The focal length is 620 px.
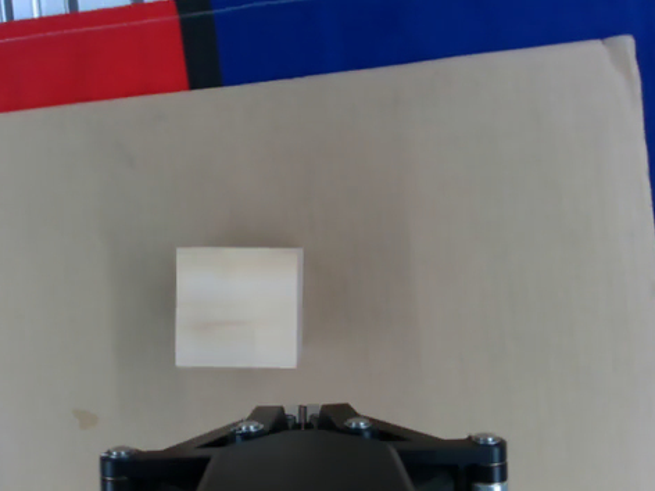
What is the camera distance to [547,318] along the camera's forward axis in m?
0.366

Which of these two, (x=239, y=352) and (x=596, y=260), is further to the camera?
(x=596, y=260)

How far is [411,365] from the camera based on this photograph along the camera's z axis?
367 mm

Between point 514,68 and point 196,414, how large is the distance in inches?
10.74

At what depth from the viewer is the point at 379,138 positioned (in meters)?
0.365

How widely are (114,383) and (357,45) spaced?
0.245 metres

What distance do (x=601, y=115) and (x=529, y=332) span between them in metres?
0.130

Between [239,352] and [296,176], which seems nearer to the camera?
[239,352]

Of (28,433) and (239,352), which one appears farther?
(28,433)

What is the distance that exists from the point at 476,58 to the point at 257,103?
0.128 meters

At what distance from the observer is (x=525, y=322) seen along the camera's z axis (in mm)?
366

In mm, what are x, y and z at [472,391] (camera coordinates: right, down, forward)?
(84, 85, 367)

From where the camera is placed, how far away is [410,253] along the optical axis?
366 millimetres

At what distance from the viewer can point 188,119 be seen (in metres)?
0.367

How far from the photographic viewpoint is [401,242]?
0.366 meters

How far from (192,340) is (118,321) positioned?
0.272 feet

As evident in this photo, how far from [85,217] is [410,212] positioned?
191 mm

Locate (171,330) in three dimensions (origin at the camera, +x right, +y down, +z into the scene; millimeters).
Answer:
(-93, 51, 368)

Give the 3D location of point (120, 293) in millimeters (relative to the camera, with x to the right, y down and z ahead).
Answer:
(-123, 28, 368)

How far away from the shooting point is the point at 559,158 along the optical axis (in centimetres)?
36.4

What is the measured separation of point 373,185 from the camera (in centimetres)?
36.5
